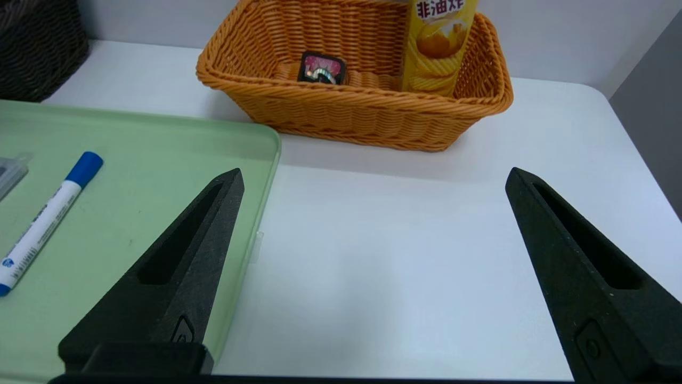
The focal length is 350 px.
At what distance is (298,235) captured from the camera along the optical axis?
310 millimetres

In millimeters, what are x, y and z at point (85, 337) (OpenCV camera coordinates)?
(-46, 25, 60)

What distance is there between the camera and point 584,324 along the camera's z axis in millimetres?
76

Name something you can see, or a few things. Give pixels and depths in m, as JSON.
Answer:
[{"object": "orange basket", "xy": [352, 111], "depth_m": 0.331}, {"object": "marker", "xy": [45, 222], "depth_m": 0.291}]

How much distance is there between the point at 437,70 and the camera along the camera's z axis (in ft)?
1.195

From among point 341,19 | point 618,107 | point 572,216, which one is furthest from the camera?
point 618,107

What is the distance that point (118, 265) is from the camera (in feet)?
0.929

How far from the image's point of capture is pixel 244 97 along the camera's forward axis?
0.329 m

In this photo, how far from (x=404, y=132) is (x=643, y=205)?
25.3 cm

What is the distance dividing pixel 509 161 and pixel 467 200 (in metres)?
0.081

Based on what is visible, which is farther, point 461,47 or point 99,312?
point 461,47

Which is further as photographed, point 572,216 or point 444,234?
point 444,234

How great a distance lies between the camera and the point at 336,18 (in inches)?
16.78

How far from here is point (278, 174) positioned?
353 millimetres

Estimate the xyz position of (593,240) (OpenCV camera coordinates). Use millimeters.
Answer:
(62, 12, 85)

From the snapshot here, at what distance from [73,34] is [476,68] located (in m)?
0.497

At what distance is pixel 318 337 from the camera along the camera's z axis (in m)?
0.256
